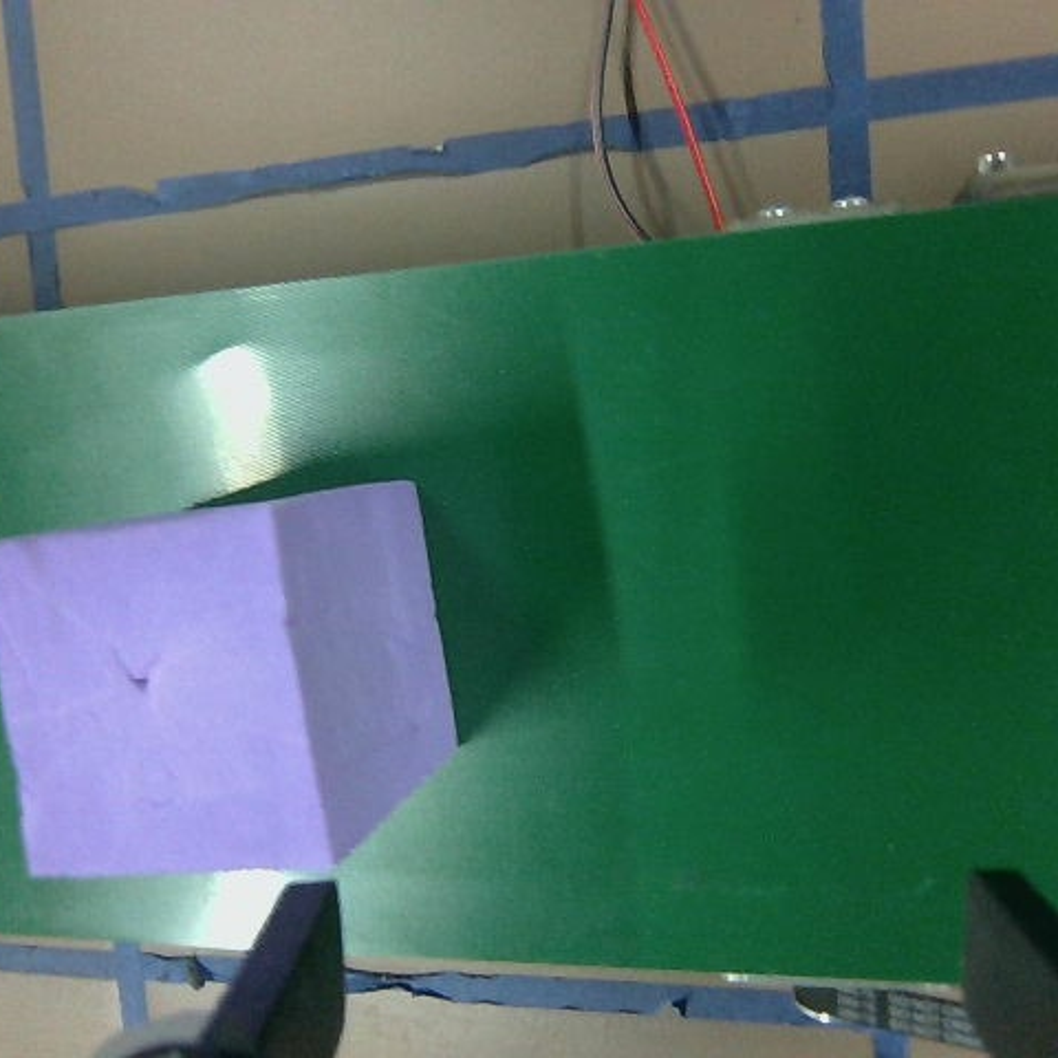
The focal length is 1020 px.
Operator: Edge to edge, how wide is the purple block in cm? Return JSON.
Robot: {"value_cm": 8.1}
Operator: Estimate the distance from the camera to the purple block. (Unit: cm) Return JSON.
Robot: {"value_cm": 16.3}
